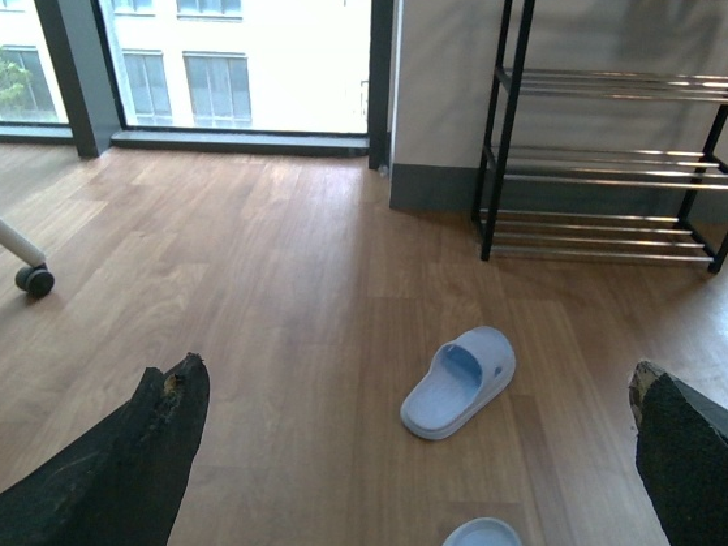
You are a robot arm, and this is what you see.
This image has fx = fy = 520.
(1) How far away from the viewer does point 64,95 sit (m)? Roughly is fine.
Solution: 1.55
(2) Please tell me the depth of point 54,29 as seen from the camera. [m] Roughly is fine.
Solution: 1.46
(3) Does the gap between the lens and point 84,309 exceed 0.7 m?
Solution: yes
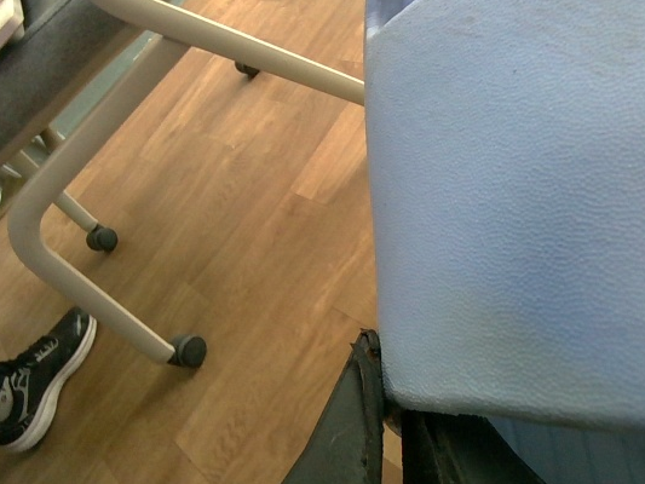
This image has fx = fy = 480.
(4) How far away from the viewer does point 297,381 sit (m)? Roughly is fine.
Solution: 0.68
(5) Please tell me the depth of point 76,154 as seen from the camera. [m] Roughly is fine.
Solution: 0.54
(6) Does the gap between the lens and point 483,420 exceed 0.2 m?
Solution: no
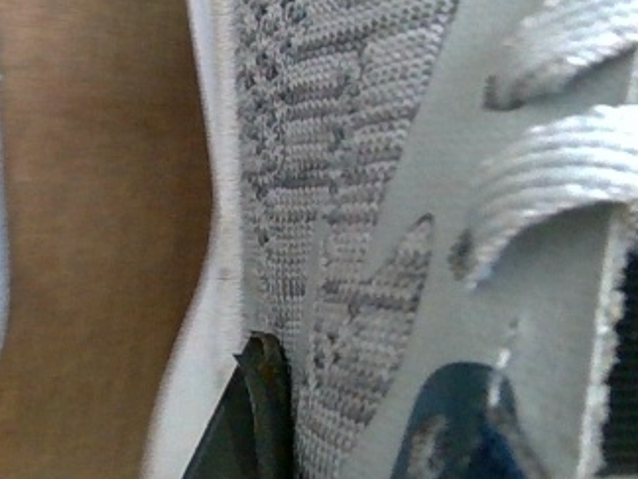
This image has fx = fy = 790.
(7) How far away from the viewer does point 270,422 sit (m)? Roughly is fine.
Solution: 0.08
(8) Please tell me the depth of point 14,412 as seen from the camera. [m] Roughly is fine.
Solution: 0.18
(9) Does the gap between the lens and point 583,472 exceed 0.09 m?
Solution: no
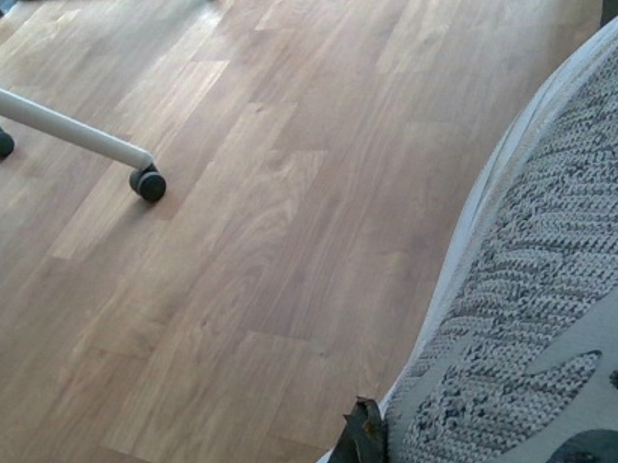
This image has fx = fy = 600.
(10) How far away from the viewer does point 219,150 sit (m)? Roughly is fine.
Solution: 1.09
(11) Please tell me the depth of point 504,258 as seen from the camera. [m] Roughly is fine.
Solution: 0.10
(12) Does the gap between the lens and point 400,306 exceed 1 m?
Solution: no
